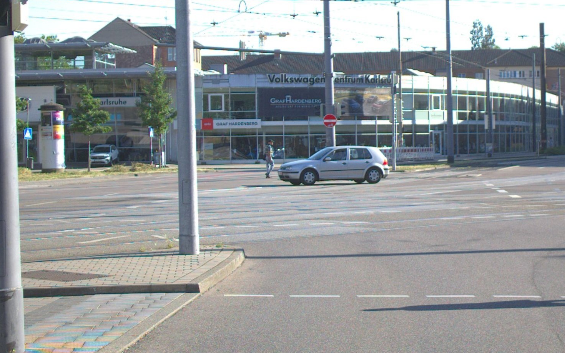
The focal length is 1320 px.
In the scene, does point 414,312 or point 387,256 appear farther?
point 387,256

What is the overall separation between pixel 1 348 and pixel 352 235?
12699mm

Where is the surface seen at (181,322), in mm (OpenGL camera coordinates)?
(-868, -1248, -11407)

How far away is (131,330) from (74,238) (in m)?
11.0

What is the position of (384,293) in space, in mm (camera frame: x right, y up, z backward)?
(1072, -1220, -13747)

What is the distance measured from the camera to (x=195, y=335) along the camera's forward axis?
10.7m

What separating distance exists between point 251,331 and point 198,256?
18.8ft

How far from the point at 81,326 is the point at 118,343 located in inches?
42.5

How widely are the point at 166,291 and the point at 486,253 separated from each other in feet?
22.3

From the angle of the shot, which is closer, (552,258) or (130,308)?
(130,308)

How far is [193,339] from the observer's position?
34.1ft

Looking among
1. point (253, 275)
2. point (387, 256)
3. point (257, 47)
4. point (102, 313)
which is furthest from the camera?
point (257, 47)

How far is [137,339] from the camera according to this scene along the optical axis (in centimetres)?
1026

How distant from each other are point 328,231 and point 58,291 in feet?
31.8

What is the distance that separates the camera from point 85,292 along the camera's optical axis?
13320mm

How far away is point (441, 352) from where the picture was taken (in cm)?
990

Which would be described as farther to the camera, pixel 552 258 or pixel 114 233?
pixel 114 233

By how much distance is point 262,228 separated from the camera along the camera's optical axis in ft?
76.7

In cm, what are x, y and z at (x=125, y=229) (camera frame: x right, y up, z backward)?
(-280, -94, -2359)

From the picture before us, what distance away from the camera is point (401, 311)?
12.2 meters

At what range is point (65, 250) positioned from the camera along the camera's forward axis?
19.1m

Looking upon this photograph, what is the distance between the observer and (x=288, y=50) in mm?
58697

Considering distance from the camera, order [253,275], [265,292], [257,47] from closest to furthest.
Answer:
[265,292] < [253,275] < [257,47]
